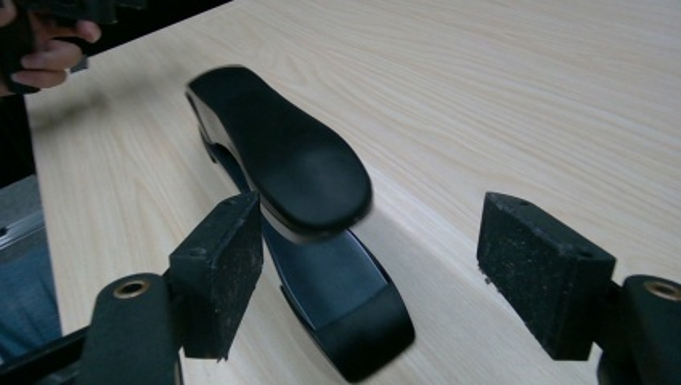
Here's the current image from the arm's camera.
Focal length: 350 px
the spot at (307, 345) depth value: 6.7 inches
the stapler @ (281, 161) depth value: 4.3 inches
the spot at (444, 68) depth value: 12.5 inches
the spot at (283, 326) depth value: 7.0 inches
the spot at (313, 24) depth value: 16.6 inches
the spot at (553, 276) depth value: 2.8 inches
